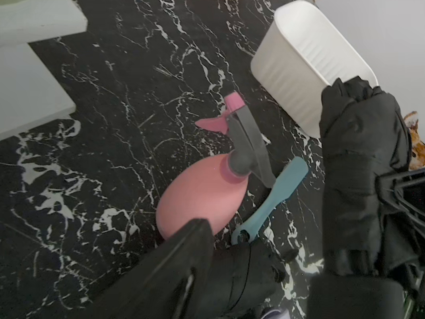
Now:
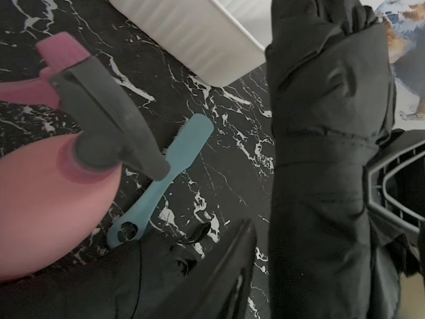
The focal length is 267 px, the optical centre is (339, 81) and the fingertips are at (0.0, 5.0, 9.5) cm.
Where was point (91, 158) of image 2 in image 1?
[236, 167]
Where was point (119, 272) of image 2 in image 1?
[236, 260]
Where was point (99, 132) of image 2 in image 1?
[243, 150]
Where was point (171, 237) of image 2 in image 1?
[270, 249]
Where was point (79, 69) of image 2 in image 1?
[240, 111]
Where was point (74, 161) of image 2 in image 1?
[228, 167]
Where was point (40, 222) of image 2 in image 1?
[206, 204]
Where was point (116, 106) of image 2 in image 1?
[254, 136]
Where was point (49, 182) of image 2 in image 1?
[214, 180]
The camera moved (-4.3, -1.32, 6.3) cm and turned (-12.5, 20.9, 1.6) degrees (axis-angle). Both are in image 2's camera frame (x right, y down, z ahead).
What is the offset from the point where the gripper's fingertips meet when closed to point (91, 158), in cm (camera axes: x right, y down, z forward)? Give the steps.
Match in image 1: (236, 167)
Lens distortion: small, but non-square pixels can throw off triangulation
Estimated depth ≈ 15.2 cm
Right of the camera ≈ -14.1 cm
Down from the camera ≈ 4.1 cm
Offset = (right, down, depth) - fingertips = (-14.1, 4.1, 15.2) - (0.0, 5.0, 9.5) = (-14.1, -0.9, 5.7) cm
Between the fingers? no
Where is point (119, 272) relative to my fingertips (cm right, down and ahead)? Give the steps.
Match in image 1: (236, 260)
Lens distortion: small
Corrected for the turn = (236, 260) rotated by (12.5, -20.9, -1.6) degrees = (129, 218)
Disparity in y = 218 - 272 = -54 px
Pixels from centre = 218 - 81 = 137 px
Depth = (focal length * move down - pixels from centre * move ahead) / disparity = (267 * (-1.32) - 137 * 6.3) / (-54) = (-352.44 - 863.1) / (-54) = -1215.54 / (-54) = 22.5 cm
Right of the camera ≈ -18.6 cm
Down from the camera ≈ 15.0 cm
Offset = (right, down, depth) - fingertips = (-18.6, 15.0, 22.5) - (0.0, 5.0, 9.5) = (-18.6, 10.0, 13.0) cm
Between the fingers? no
